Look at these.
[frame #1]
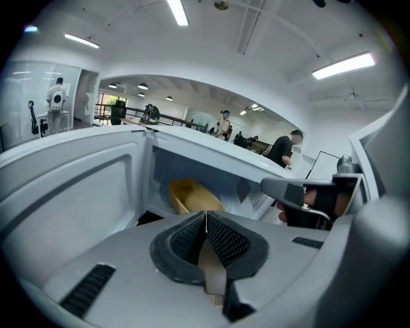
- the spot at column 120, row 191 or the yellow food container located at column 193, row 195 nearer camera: spot at column 120, row 191
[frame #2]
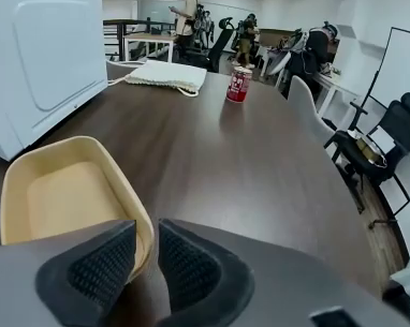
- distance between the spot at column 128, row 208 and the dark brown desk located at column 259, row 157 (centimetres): 22.8
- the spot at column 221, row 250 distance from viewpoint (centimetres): 7.6
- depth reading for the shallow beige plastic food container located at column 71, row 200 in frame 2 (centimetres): 12.8
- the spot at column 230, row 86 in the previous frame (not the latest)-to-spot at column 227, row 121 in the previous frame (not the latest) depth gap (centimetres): 62.5
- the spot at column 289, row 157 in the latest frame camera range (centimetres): 30.6
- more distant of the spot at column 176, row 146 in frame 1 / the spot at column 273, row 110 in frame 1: spot at column 273, row 110 in frame 1
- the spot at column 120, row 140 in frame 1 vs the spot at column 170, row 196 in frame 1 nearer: spot at column 120, row 140 in frame 1
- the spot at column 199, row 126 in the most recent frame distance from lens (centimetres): 30.4
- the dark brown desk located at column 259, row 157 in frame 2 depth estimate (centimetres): 28.6
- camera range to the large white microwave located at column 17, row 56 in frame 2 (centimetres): 7.9
